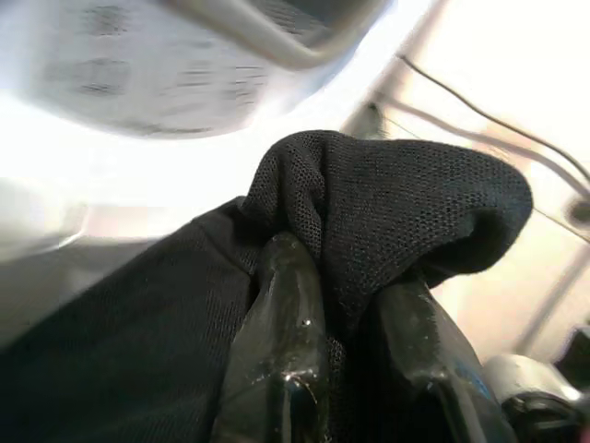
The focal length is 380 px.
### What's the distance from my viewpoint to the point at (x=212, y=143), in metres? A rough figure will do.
Maybe 0.24 m.

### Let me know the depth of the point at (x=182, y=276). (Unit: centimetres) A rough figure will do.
It's 11 cm away.

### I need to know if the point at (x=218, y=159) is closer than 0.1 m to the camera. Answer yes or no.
No.

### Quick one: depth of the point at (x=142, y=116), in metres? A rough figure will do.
Estimated at 0.18 m.

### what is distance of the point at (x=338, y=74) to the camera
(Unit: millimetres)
342 mm or so.

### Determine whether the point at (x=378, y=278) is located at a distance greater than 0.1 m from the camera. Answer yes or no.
No.

